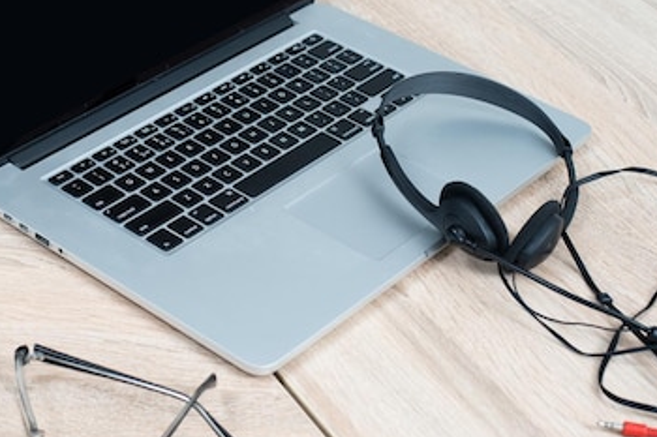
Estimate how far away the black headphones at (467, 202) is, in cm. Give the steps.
Edge pixels: (378, 105), (571, 219)
Real size ≈ 15.0 cm
Size in pixels = √((571 - 378)² + (219 - 105)²) = 224 px
Focal length ≈ 1360 px
Distance from the camera = focal length × real size / size in pixels = 1360 × 15.0 / 224 = 91.1 cm
